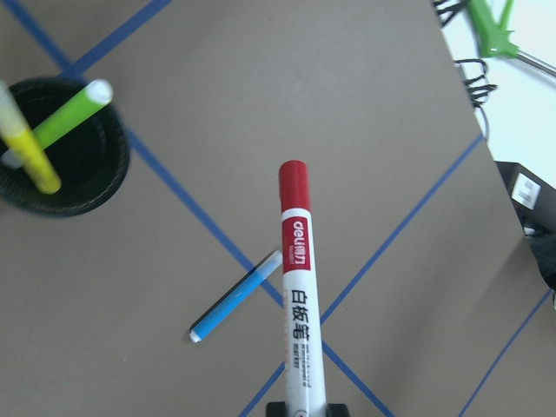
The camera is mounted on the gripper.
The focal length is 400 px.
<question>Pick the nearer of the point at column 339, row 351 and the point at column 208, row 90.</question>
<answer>I'd say the point at column 208, row 90.</answer>
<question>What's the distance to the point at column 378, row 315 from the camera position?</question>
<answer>About 0.556 metres.</answer>
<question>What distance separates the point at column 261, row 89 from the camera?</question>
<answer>Around 0.411 metres.</answer>
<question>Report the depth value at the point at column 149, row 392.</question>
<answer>Around 0.425 metres.</answer>
